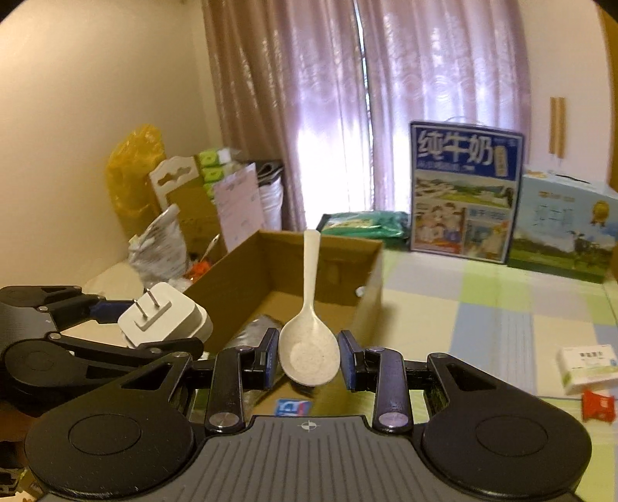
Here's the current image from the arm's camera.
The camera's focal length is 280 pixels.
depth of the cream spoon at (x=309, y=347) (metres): 0.14
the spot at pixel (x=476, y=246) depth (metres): 0.53
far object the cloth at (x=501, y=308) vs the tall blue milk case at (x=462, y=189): tall blue milk case
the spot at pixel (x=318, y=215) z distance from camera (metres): 1.75
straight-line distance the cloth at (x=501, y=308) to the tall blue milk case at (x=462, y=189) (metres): 0.24
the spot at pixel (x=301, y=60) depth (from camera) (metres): 1.30
